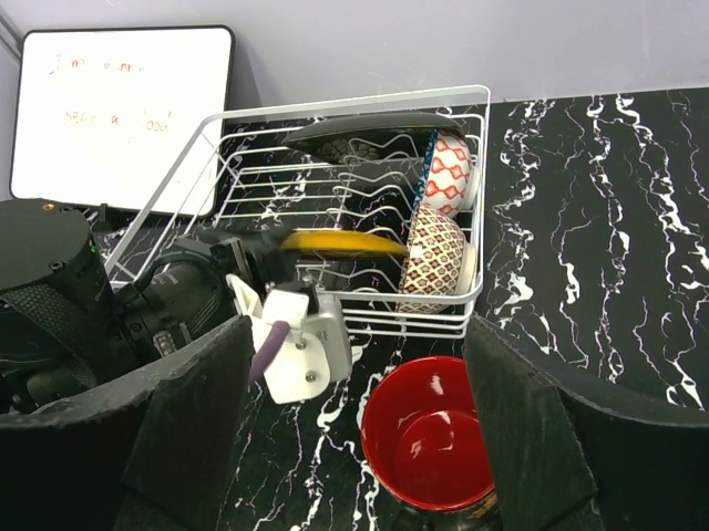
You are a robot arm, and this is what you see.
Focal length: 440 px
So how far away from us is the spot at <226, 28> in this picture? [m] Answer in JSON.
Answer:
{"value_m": 0.659}
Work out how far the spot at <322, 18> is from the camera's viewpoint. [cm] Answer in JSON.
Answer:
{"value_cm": 63.1}
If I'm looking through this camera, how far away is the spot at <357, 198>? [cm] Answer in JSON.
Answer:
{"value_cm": 61.6}
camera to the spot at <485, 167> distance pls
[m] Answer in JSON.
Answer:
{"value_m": 0.593}
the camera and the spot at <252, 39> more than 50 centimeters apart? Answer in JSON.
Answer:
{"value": true}
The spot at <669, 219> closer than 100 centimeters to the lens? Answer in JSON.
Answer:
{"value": true}
